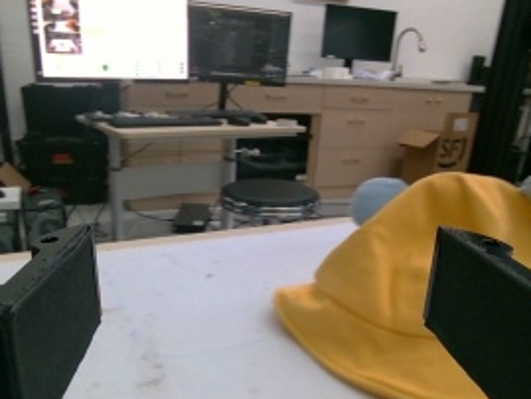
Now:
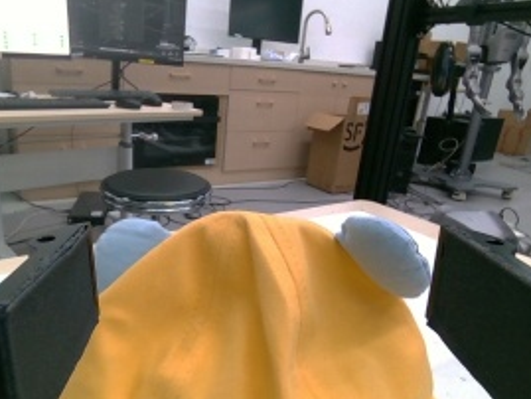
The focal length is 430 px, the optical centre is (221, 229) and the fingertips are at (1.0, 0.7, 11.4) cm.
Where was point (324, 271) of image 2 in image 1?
[513, 212]
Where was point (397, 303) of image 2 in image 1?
out of view
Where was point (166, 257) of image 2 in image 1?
[407, 202]
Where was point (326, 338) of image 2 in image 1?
[517, 252]
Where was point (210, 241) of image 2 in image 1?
[436, 191]
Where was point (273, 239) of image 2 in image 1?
[481, 189]
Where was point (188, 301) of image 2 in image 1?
[422, 230]
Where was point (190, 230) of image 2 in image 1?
[422, 183]
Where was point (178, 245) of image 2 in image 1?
[415, 194]
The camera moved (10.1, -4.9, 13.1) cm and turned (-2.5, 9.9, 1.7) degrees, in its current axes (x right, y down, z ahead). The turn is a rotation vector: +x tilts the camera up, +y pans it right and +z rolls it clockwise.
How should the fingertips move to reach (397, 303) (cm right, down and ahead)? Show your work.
Same point in image 1: out of view, so can't triangulate
Depth by eye ≈ 19.6 cm
Right of the camera = (x - centre x) * depth / focal length = (397 - 221) * 19.6 / 430 = 8.0 cm
Down from the camera = (y - centre y) * depth / focal length = (303 - 229) * 19.6 / 430 = 3.4 cm
From the fingertips = (right, down, depth) - fingertips = (8.0, 3.4, 19.6) - (1.0, 0.7, 11.4) = (7.0, 2.7, 8.2) cm
Would closing now pinch that exact spot? no
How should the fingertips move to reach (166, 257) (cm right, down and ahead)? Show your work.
Same point in image 1: (407, 202)
Lens distortion: small
With the camera's turn undone = (407, 202) rotated by (2.5, -9.9, -1.7) degrees = (324, 181)
Disparity in x = 324 - 166 = 158 px
Pixels from centre = 324 - 221 = 103 px
Depth = (focal length * move right - pixels from centre * move ahead) / disparity = (430 * 10.1 - 103 * 13.1) / 158 = (4343 - 1349.3) / 158 = 2993.7 / 158 = 18.9 cm
Right of the camera = (x - centre x) * depth / focal length = (166 - 221) * 18.9 / 430 = -2.4 cm
Down from the camera = (y - centre y) * depth / focal length = (257 - 229) * 18.9 / 430 = 1.2 cm
From the fingertips = (right, down, depth) - fingertips = (-2.4, 1.2, 18.9) - (1.0, 0.7, 11.4) = (-3.4, 0.5, 7.5) cm
Would closing now pinch that exact spot? no
